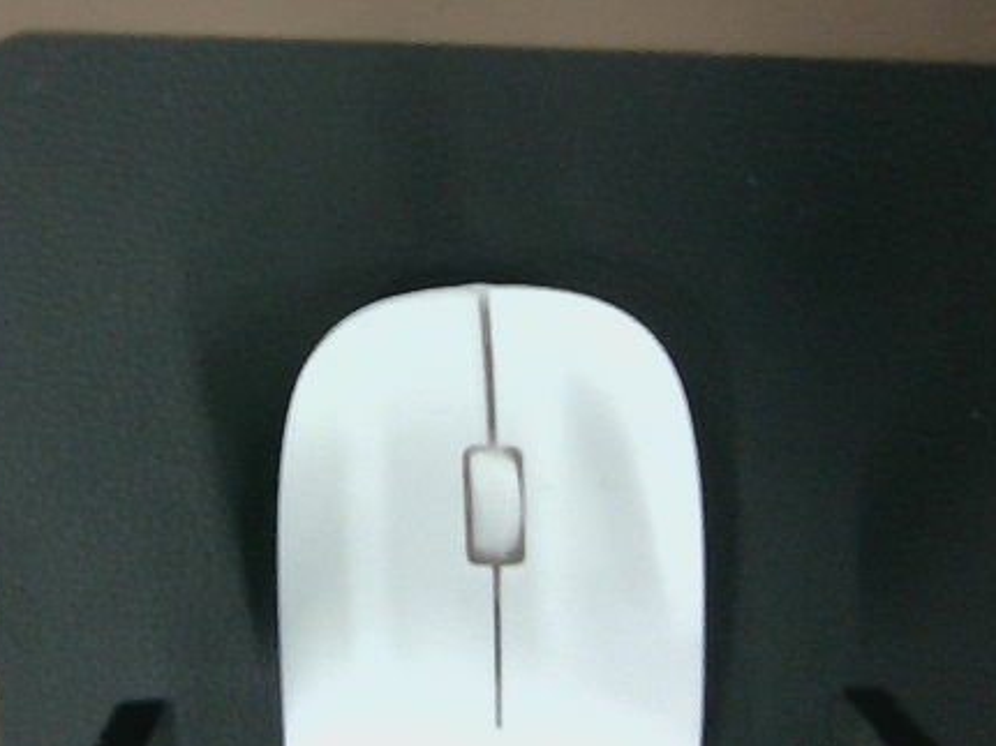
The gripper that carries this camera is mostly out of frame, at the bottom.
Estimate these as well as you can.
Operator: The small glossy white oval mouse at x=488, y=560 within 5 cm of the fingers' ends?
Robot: Yes
